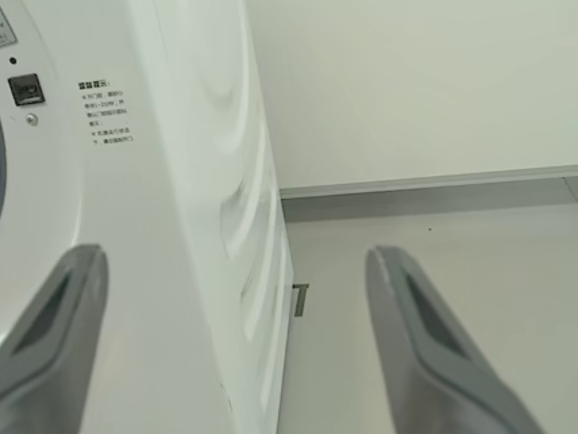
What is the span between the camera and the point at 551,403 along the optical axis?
75.1cm

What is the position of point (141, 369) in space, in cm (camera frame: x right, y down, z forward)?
(-12.3, 12.4, 52.6)

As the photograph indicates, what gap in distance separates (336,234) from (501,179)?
27.5cm

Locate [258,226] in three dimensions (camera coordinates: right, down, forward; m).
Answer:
(-0.039, 0.011, 0.762)

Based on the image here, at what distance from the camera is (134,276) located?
18.96 inches

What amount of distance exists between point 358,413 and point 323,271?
0.322m

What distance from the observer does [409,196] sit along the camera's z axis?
126.6 cm

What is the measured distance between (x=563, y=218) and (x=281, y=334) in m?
0.531

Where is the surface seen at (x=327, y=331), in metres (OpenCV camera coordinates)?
(0.048, 0.158, 0.921)

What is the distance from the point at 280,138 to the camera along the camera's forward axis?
3.589 ft

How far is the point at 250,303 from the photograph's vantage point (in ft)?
2.185

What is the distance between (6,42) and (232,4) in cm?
35.7

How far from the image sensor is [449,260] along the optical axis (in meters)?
1.045

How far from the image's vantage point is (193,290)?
485mm

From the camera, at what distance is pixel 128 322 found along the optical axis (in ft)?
1.649

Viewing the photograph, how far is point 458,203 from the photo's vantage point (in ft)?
3.940

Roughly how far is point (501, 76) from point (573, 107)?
11.7 centimetres
